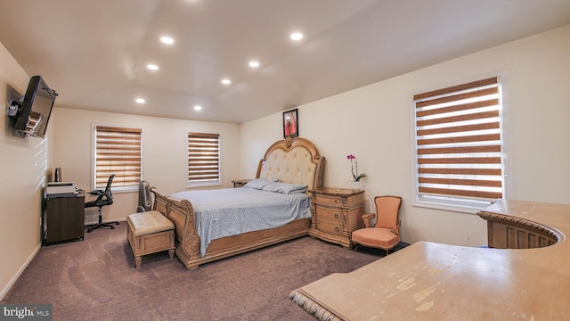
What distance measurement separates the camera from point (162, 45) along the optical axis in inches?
121

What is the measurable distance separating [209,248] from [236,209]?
607mm

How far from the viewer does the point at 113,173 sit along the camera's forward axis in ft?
17.6

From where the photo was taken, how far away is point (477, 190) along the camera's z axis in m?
2.82

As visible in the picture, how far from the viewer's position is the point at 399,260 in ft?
3.26

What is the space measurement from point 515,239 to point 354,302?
5.09 ft

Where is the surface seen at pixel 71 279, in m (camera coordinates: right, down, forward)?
(-2.42, 1.35, 2.75)

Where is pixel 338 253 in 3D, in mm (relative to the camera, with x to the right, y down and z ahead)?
(761, 1315, 3424)

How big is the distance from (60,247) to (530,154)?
630 centimetres

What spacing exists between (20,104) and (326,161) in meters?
4.20

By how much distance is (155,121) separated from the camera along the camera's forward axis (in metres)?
5.84

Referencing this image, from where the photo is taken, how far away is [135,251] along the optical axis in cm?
302

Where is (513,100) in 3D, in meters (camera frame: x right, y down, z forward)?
(2.40, -0.63, 2.55)

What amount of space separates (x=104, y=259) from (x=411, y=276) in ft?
12.9

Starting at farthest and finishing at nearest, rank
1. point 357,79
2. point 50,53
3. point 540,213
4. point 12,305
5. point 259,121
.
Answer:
point 259,121, point 357,79, point 50,53, point 12,305, point 540,213

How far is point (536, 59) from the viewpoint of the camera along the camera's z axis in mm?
2418

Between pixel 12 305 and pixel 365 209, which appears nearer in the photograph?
pixel 12 305

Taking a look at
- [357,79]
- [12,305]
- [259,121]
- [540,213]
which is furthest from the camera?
[259,121]

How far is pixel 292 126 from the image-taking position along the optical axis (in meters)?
5.24

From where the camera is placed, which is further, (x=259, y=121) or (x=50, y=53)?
(x=259, y=121)

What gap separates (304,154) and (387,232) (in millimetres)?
2120

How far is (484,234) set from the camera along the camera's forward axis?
2752mm

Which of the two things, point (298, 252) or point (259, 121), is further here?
point (259, 121)
